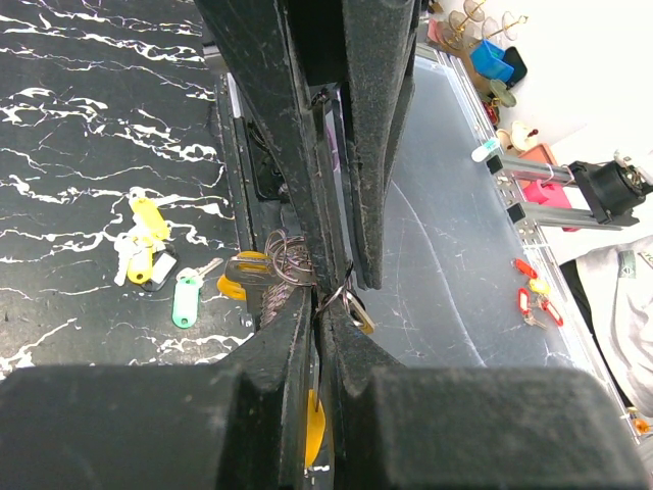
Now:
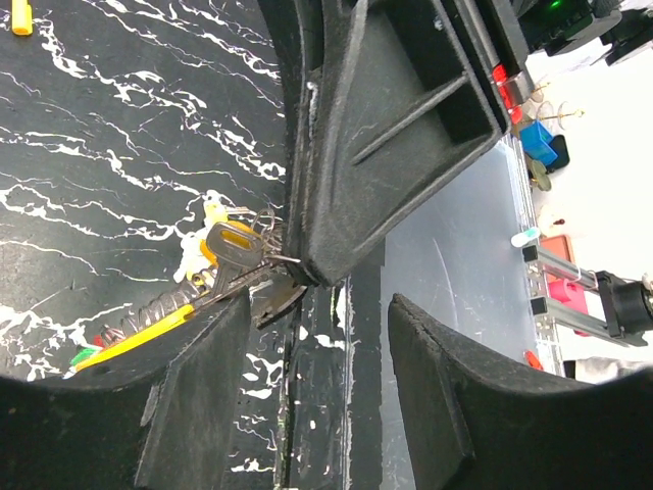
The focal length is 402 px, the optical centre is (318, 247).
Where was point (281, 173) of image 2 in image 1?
[205, 152]
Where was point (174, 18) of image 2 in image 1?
[49, 28]
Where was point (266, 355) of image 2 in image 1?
[234, 332]
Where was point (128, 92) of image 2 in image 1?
[16, 113]
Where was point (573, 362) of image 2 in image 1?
[574, 261]
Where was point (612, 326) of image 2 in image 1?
[598, 212]
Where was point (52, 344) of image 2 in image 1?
[0, 378]
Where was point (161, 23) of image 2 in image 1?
[35, 36]
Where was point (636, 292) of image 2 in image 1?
[612, 173]
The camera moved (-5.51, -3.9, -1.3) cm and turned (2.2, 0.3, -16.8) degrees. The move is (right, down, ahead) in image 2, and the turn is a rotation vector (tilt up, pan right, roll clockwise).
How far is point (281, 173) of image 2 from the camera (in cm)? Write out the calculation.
In image 1: (205, 152)
Lens distortion: small
Corrected for the turn = (205, 152) rotated by (-2.2, -0.3, 16.8) degrees = (234, 139)
Shift in x = 234 - 281 = -47 px
Pixels from centre = 234 - 318 = -84 px
Depth = (focal length * move right - pixels from centre * move ahead) / shift = (402 * (-5.51) - (-84) * (-1.3)) / (-47) = (-2215.02 - 109.2) / (-47) = -2324.22 / (-47) = 49.5 cm
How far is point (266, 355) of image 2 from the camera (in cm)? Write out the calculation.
In image 1: (234, 332)
Lens distortion: small
Corrected for the turn = (234, 332) rotated by (-2.2, -0.3, 16.8) degrees = (208, 320)
Shift in x = 208 - 266 = -58 px
Pixels from centre = 208 - 318 = -110 px
Depth = (focal length * move right - pixels from centre * move ahead) / shift = (402 * (-5.51) - (-110) * (-1.3)) / (-58) = (-2215.02 - 143) / (-58) = -2358.02 / (-58) = 40.7 cm
